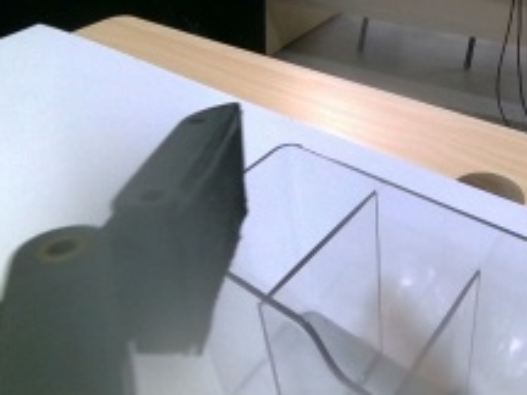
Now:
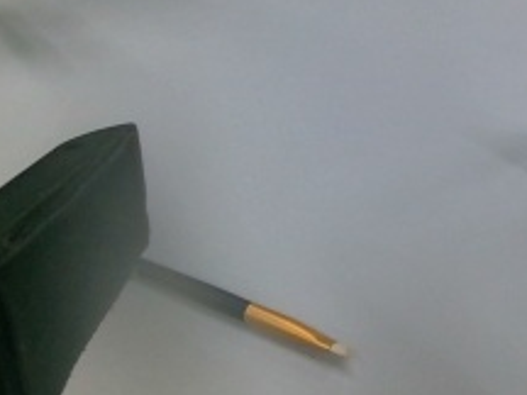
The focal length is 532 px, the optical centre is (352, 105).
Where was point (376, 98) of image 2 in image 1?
hidden
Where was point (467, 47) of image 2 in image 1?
hidden
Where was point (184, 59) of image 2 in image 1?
out of view
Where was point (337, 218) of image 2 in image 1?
out of view
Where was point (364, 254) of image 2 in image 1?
out of view
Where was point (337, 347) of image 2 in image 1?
out of view
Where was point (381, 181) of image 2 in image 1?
out of view
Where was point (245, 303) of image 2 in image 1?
out of view
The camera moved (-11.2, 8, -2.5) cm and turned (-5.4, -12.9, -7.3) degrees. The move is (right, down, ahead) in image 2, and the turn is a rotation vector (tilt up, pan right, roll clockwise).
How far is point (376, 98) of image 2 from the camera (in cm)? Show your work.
Same point in image 1: hidden, so can't triangulate
Estimated depth ≈ 30.7 cm
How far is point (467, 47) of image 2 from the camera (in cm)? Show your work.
Same point in image 1: hidden, so can't triangulate
Estimated depth ≈ 34.7 cm
